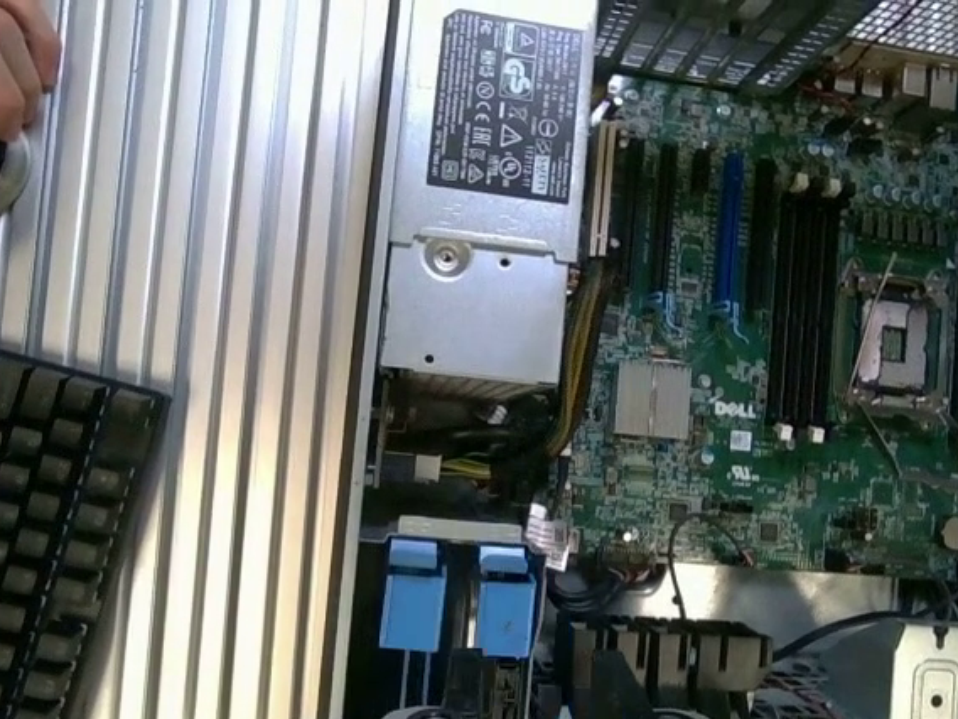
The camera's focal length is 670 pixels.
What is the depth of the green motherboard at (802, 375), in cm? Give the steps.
Actual span ≈ 28.3 cm
Opposite edges: (784, 568), (829, 101)
Span in pixels = sqrt((829 - 784)^2 + (568 - 101)^2) = 469 px
Depth = focal length * actual span / span in pixels = 670 * 28.3 / 469 = 40.4 cm
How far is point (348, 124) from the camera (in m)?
0.394
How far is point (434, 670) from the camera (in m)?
0.265
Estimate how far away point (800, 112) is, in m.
0.402
